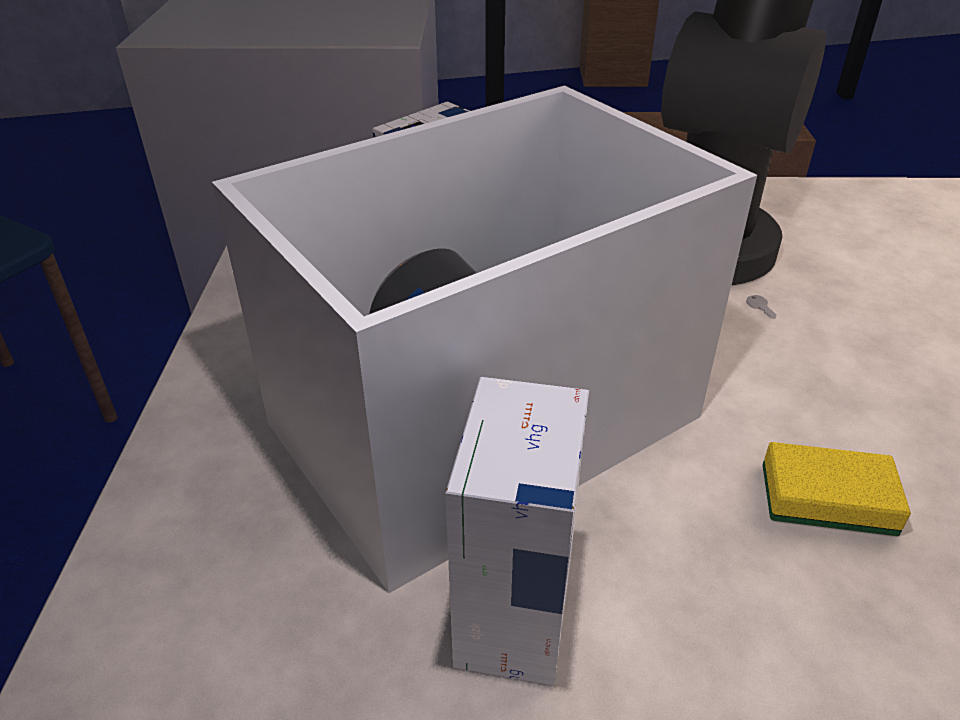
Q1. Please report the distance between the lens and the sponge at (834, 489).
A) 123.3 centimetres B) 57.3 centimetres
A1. B

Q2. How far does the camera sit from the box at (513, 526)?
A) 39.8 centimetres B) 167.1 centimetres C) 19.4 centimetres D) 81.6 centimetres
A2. A

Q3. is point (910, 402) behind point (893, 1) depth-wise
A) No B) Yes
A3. A

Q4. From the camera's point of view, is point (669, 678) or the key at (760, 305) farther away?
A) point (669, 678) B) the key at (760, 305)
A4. B

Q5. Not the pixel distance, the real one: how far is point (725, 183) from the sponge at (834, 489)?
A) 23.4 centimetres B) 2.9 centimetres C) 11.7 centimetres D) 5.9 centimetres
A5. A

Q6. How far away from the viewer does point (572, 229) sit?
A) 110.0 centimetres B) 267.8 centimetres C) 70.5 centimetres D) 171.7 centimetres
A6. C

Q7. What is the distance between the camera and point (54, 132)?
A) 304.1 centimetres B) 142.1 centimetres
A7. A

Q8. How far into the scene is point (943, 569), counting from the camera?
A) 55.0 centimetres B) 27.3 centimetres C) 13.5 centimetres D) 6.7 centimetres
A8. A

